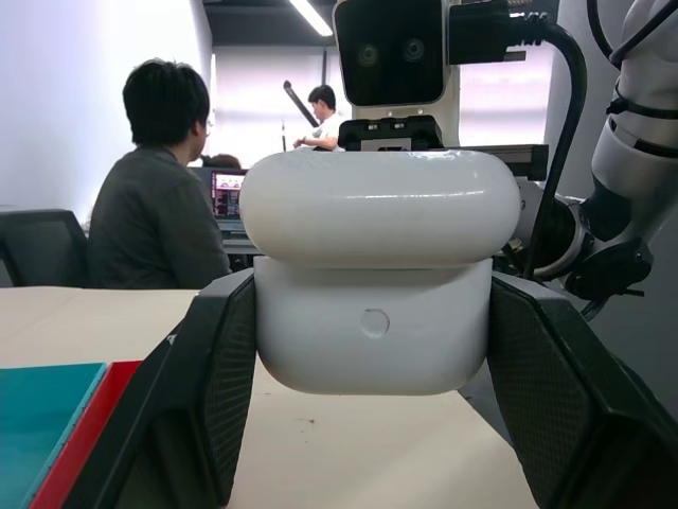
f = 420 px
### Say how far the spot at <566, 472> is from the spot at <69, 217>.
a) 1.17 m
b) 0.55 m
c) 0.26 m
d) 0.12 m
a) 1.17 m

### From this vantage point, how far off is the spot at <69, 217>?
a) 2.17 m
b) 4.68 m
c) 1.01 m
c) 1.01 m

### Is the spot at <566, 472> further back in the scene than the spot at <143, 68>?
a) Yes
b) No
b) No

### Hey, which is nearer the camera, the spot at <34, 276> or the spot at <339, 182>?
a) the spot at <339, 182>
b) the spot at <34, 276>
a) the spot at <339, 182>

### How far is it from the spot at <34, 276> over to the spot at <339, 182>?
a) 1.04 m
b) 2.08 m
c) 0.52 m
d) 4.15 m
a) 1.04 m

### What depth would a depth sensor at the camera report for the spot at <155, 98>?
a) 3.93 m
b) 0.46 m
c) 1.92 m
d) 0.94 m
d) 0.94 m

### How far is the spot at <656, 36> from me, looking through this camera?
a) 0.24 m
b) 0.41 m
a) 0.24 m

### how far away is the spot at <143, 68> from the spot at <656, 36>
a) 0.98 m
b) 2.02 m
a) 0.98 m

